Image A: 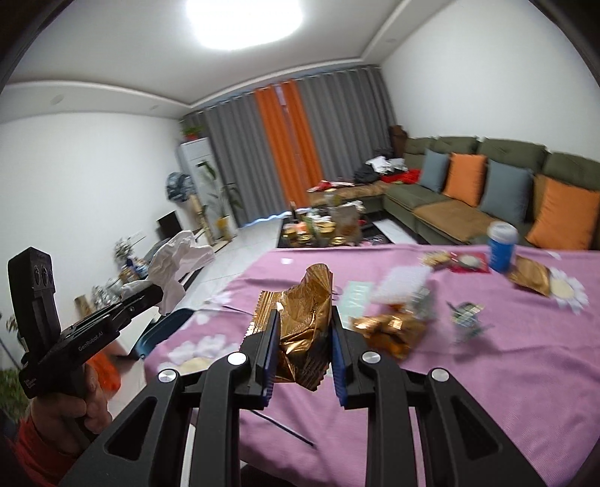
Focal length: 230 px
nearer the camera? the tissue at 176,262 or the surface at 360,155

The tissue at 176,262.

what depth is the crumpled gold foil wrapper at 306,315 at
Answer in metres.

0.121 m.

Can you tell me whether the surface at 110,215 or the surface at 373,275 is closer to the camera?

The surface at 373,275.

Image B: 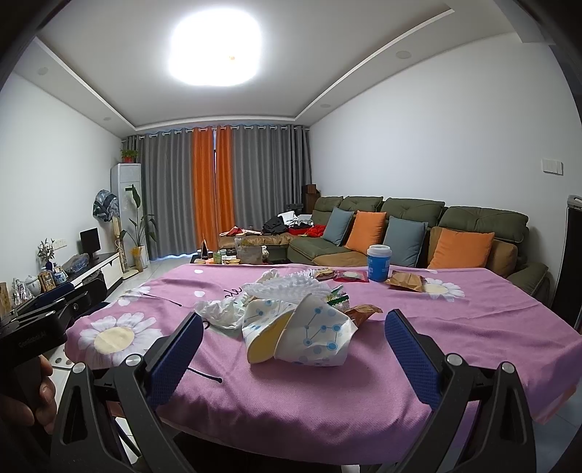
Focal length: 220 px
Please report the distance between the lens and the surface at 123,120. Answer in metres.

2.187 m.

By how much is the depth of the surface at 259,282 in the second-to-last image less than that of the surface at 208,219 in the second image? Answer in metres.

3.264 m.

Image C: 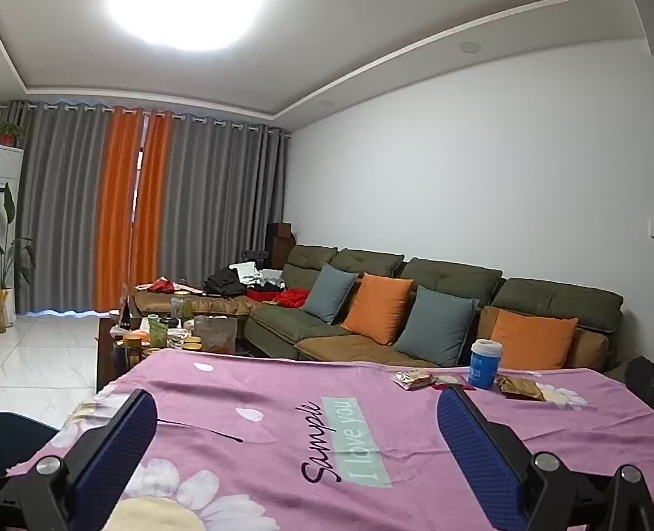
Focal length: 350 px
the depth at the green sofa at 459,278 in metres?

1.935 m.

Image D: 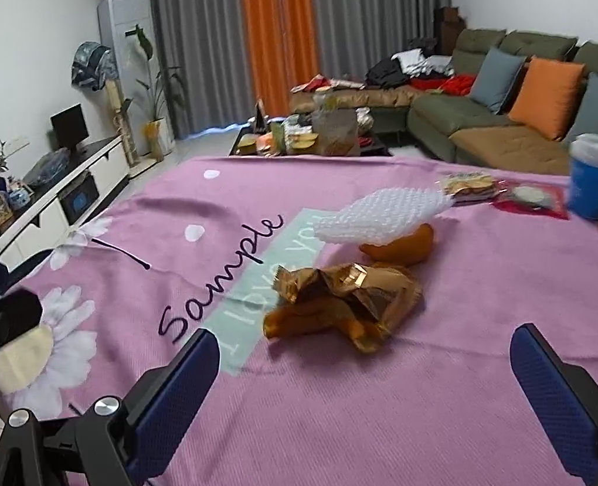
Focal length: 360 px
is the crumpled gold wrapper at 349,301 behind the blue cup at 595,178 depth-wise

No.

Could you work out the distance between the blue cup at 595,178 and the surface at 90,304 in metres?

0.474 m.

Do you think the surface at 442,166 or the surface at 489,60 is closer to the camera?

The surface at 442,166.

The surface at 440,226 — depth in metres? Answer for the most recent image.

0.301 m.

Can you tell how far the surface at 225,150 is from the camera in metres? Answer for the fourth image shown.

3.161 m.

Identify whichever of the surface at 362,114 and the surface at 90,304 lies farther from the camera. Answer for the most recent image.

The surface at 362,114.

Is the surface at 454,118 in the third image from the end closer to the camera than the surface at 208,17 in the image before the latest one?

Yes.

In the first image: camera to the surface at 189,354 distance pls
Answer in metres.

0.328 m.

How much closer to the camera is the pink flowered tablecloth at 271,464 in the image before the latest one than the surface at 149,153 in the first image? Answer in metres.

2.109 m.

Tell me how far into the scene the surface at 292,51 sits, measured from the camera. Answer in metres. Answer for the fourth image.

3.401 m.

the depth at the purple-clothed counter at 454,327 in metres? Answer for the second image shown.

0.264 m.

